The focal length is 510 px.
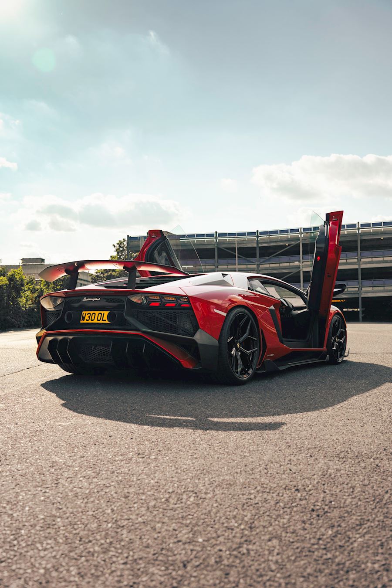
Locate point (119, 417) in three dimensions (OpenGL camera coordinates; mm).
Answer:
(-544, -873, -3629)

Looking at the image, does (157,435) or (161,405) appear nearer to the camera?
(157,435)

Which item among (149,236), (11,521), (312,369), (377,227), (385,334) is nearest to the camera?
(11,521)

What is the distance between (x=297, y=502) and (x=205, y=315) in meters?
2.69

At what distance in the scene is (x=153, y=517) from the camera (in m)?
1.96

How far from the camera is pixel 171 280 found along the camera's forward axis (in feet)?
18.0

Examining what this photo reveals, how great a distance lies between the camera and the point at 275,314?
5684 millimetres

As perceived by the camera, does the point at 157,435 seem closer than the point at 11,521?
No

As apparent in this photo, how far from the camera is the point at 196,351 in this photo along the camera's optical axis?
465 centimetres

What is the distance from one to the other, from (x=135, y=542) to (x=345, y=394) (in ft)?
10.6

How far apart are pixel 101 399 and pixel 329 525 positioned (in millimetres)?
2733

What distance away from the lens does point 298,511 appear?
202 cm

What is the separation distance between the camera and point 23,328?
73.9 ft

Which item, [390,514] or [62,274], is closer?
[390,514]

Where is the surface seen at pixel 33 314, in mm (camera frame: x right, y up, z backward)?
(-7513, -925, -23672)

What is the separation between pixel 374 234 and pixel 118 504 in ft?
149

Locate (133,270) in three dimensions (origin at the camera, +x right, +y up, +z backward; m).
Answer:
(-0.60, 0.22, -4.86)

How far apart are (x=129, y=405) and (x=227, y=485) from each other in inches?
73.8

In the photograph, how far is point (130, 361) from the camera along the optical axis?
4664 mm

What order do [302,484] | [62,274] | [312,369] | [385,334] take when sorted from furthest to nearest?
[385,334], [312,369], [62,274], [302,484]

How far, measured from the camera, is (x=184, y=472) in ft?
8.13

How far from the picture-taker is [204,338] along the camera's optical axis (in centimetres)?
465

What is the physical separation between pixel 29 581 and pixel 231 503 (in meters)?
0.86
